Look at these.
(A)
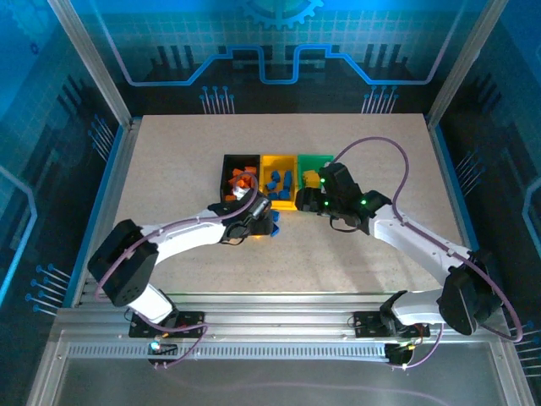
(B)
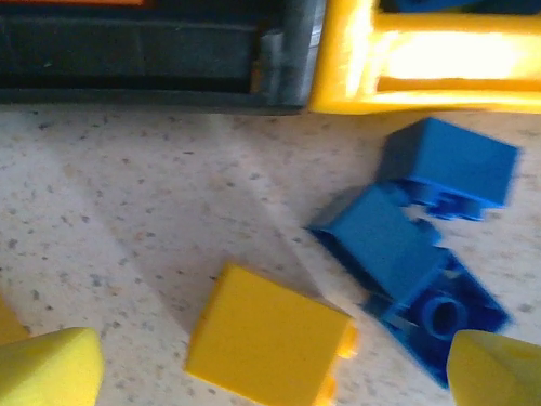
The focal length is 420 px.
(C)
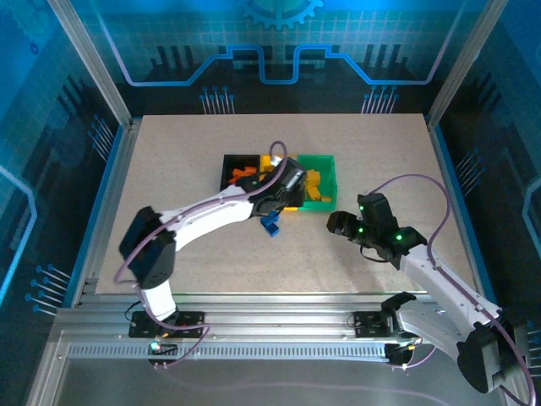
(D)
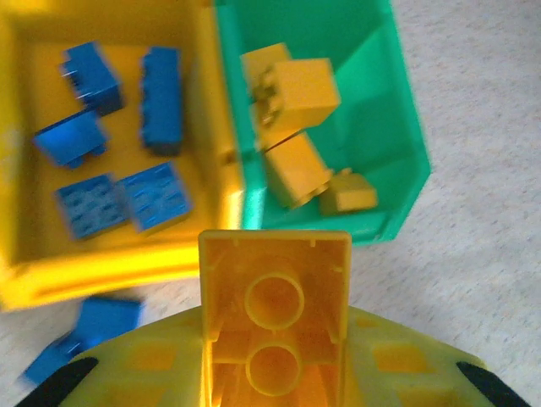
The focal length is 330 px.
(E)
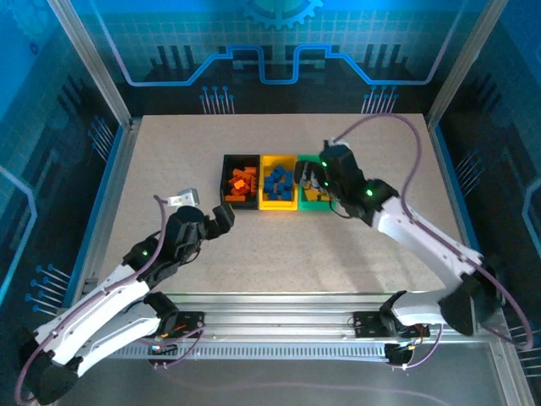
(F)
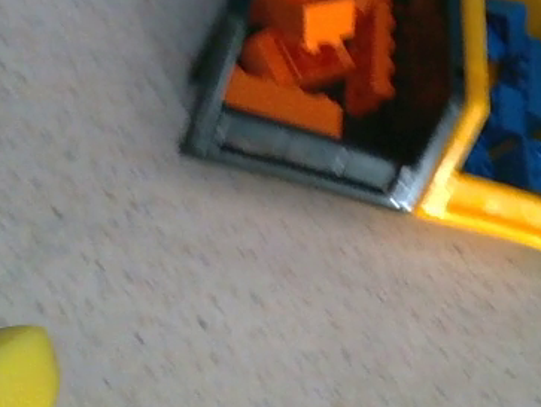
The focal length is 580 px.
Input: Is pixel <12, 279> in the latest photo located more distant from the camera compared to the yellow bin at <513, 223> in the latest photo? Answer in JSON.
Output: {"value": false}
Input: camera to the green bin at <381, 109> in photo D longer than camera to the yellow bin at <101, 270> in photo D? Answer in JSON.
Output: {"value": true}
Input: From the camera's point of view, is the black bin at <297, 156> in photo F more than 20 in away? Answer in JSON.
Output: {"value": false}
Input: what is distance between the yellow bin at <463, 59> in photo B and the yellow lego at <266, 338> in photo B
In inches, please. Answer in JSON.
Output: {"value_in": 3.7}
